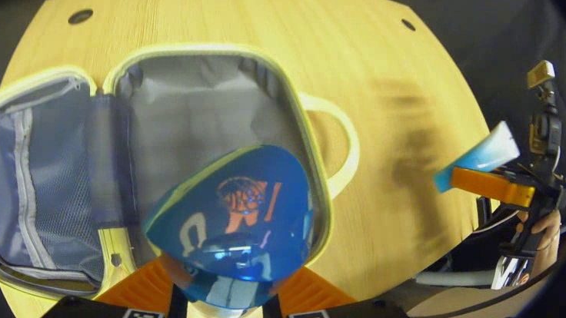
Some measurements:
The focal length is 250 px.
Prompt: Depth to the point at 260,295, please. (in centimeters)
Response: Around 8 centimeters.

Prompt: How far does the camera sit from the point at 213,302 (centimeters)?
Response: The depth is 8 centimeters.

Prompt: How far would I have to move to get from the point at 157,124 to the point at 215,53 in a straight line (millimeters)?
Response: roughly 128 millimeters

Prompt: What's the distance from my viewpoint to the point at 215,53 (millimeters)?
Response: The depth is 278 millimeters.

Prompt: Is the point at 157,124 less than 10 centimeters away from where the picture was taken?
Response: Nope

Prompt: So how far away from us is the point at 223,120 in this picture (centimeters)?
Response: Around 30 centimeters.

